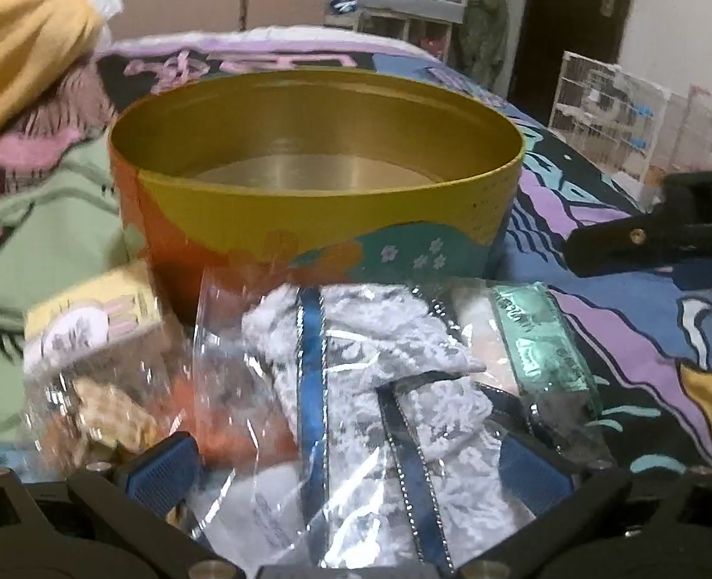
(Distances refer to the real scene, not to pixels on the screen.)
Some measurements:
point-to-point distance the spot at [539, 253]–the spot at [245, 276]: 22.0 centimetres
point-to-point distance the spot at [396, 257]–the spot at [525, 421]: 9.1 centimetres
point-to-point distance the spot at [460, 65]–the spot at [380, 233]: 299.2 centimetres
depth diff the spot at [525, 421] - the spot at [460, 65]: -257.9 centimetres
